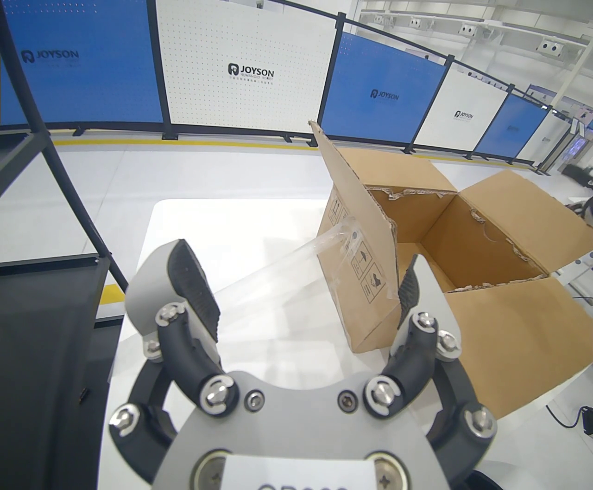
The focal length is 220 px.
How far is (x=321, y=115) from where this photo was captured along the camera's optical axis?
90.81 inches

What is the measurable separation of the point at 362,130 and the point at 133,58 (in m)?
2.233

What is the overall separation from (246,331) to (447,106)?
3437 millimetres

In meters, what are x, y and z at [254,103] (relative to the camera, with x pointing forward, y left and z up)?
(2.060, 0.438, 1.351)

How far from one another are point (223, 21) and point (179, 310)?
7.642ft

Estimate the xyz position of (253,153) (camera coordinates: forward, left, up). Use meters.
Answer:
(2.113, 0.450, 0.888)

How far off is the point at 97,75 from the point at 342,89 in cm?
209.7

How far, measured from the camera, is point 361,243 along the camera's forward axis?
0.286m

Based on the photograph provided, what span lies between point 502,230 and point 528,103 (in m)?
4.197

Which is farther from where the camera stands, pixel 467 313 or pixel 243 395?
pixel 467 313

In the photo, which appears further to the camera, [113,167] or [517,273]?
[113,167]

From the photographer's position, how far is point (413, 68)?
2.164m

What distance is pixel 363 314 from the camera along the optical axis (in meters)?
0.307

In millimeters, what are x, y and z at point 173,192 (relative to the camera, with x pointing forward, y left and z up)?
(1526, 888, 375)

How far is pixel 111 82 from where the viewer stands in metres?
1.629

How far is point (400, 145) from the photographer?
2.841 m

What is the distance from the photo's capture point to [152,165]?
5.593 feet

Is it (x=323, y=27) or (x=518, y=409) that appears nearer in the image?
(x=518, y=409)

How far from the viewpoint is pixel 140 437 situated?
6.1 centimetres

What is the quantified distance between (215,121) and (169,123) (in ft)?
1.350

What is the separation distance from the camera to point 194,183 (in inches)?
64.72

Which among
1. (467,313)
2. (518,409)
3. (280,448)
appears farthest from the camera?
(518,409)

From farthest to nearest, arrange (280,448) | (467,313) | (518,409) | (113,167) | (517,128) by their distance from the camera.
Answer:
(517,128)
(113,167)
(518,409)
(467,313)
(280,448)
